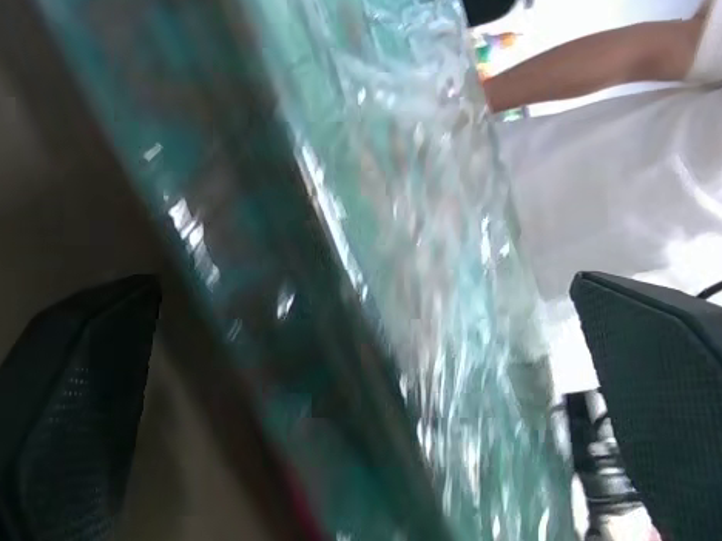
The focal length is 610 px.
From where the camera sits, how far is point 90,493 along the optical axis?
7.0cm

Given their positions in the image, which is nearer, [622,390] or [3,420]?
[3,420]

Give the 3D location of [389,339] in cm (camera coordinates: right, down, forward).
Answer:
(0.4, 0.9, 8.3)

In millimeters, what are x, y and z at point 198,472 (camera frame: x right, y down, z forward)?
(-27, 33, 100)

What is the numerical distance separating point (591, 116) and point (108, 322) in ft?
3.058

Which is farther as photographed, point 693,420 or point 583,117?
point 583,117

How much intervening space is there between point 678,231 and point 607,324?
869mm

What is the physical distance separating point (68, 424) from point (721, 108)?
0.994 meters

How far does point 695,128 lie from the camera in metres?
0.870

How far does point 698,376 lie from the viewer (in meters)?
0.075

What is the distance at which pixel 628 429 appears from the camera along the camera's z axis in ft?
0.292

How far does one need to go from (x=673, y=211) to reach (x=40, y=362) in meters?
0.930

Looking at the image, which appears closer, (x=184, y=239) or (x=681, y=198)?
(x=184, y=239)

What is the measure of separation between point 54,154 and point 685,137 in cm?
94.4

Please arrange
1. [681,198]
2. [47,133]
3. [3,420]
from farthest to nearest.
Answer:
[681,198] → [47,133] → [3,420]

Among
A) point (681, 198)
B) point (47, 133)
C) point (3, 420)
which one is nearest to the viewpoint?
point (3, 420)

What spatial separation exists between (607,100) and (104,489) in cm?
95.7

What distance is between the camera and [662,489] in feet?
0.269

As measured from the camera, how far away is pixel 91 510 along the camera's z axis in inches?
2.79

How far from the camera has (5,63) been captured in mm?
81

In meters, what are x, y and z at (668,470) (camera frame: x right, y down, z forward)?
(0.039, 0.025, 0.081)

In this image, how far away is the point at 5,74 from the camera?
0.265 feet

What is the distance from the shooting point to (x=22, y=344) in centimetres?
7.0
